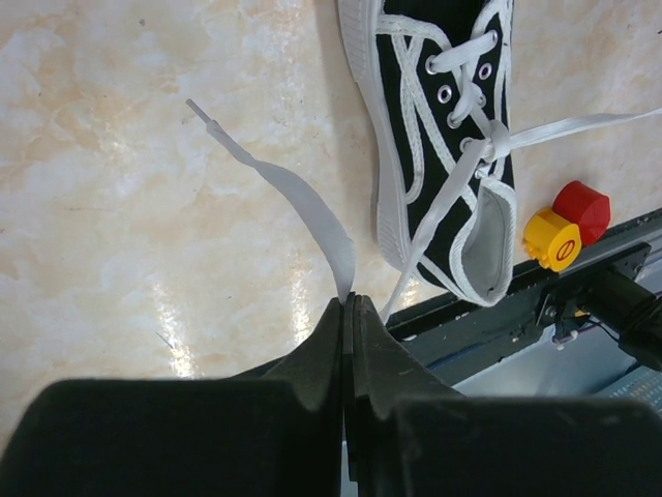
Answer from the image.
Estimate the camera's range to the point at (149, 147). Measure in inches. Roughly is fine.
9 in.
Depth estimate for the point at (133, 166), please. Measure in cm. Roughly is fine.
22 cm.
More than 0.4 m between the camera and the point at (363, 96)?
No.
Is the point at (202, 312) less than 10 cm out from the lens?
No.
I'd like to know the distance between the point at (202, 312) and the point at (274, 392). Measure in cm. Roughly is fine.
27 cm.
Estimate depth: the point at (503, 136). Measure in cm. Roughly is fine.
22 cm.
